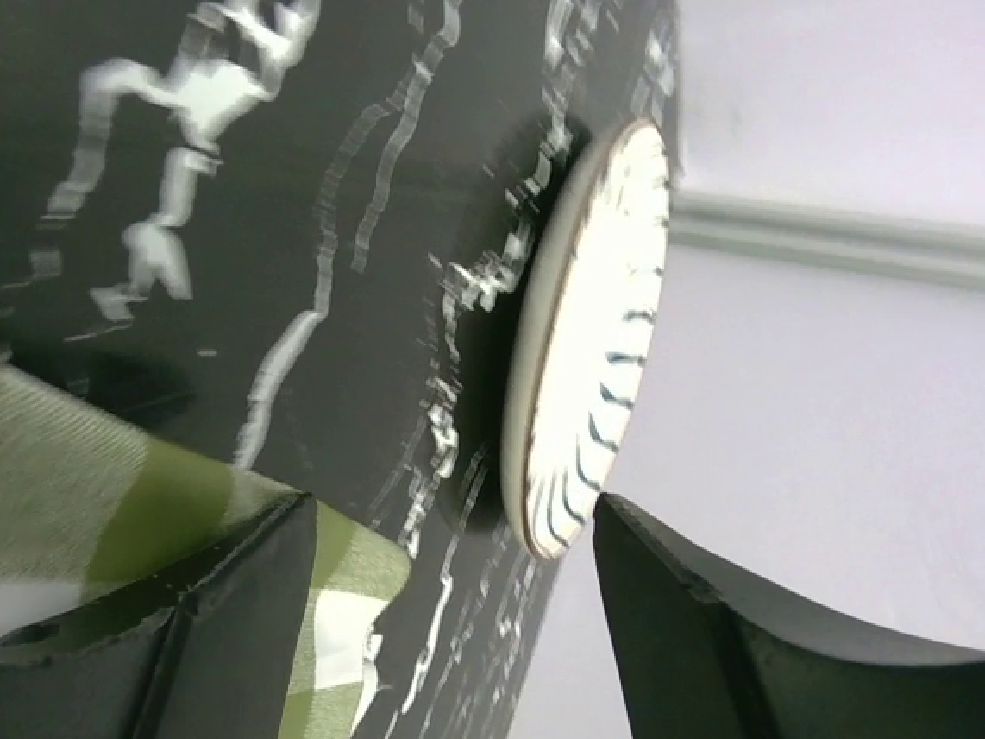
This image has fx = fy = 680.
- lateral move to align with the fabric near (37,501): 5.1 centimetres left
